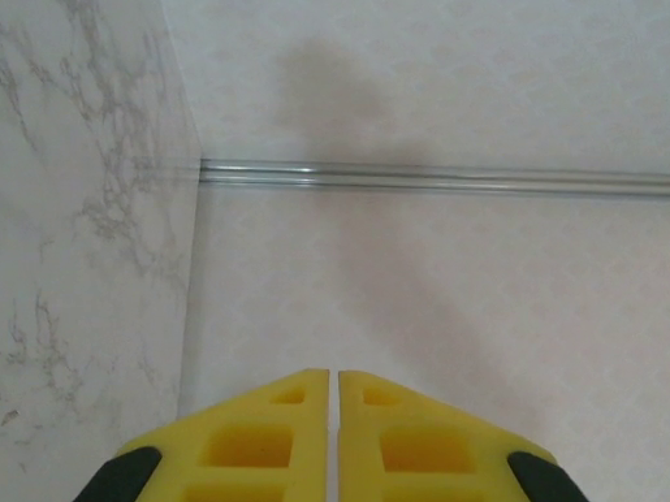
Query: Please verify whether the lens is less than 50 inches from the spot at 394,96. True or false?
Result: True
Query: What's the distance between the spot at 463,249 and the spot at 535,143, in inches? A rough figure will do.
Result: 8
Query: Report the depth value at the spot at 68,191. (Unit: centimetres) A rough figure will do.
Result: 30
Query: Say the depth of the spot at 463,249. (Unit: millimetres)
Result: 817
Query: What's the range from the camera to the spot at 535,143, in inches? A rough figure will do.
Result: 29
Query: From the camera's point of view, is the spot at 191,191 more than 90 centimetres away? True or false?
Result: False
